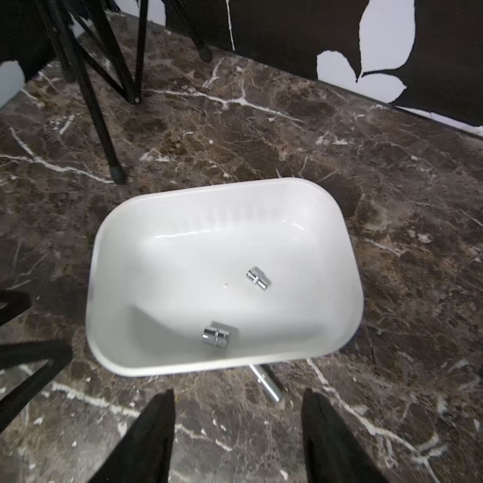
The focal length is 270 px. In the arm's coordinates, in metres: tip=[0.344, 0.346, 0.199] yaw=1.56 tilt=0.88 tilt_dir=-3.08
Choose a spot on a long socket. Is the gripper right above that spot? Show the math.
Long socket: at (267, 383)
Going straight down, the gripper lands at: (253, 384)
Offset right in the image ≈ 0.014 m
Offset up in the image ≈ 0.001 m
Image right, in the arm's axes = (cos(yaw), sin(yaw)) = (cos(1.56), sin(1.56)) = (0.011, 1.000)
Image up, in the arm's axes = (-sin(yaw), cos(yaw)) = (-1.000, 0.011)
Move = offset right * image right + offset up * image up = 0.014 * (0.011, 1.000) + 0.001 * (-1.000, 0.011) = (-0.001, 0.014) m
Goal = tip + move = (0.344, 0.346) + (-0.001, 0.014) = (0.343, 0.360) m
Length of the move = sqrt((-0.001)^2 + 0.014^2) = 0.014 m
Lined up (within 0.02 m)? 0.014 < 0.02, so yes
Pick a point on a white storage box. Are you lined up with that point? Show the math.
White storage box: at (144, 234)
Going straight down, the gripper lands at: (253, 384)
Offset right in the image ≈ -0.121 m
Offset up in the image ≈ 0.146 m
Image right, in the arm's axes = (cos(yaw), sin(yaw)) = (cos(1.56), sin(1.56)) = (0.011, 1.000)
Image up, in the arm's axes = (-sin(yaw), cos(yaw)) = (-1.000, 0.011)
Move = offset right * image right + offset up * image up = -0.121 * (0.011, 1.000) + 0.146 * (-1.000, 0.011) = (-0.147, -0.119) m
Goal = tip + move = (0.344, 0.346) + (-0.147, -0.119) = (0.197, 0.227) m
Length of the move = sqrt((-0.147)^2 + (-0.119)^2) = 0.189 m
Lined up (within 0.02 m)? 0.189 >= 0.02, so no
